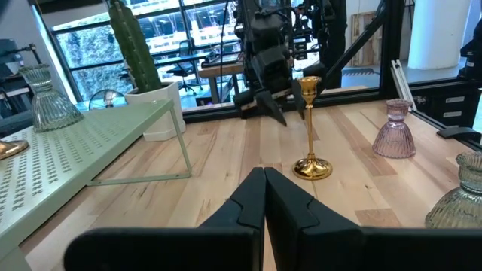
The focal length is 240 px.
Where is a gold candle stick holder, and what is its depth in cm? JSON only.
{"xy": [312, 168], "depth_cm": 42.2}
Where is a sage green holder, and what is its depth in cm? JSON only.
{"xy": [49, 172], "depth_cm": 22.6}
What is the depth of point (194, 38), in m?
4.346
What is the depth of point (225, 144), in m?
0.602
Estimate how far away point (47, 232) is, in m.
0.396
